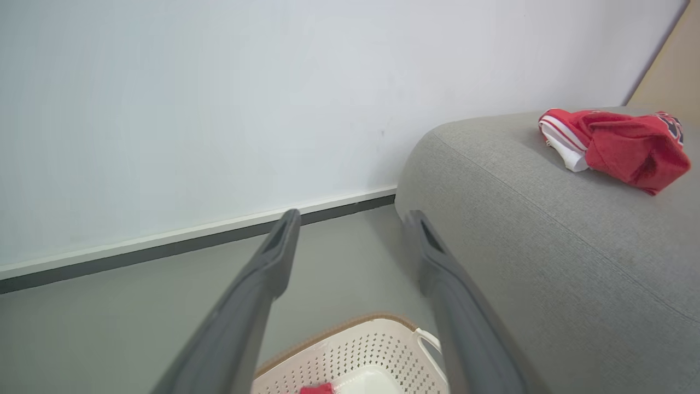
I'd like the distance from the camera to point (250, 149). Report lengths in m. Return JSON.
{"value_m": 0.570}
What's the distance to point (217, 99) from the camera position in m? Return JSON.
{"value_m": 0.487}
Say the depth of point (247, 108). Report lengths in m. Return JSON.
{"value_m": 0.519}
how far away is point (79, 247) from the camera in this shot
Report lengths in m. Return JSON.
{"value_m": 0.533}
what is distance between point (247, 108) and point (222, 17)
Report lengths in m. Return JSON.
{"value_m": 0.151}
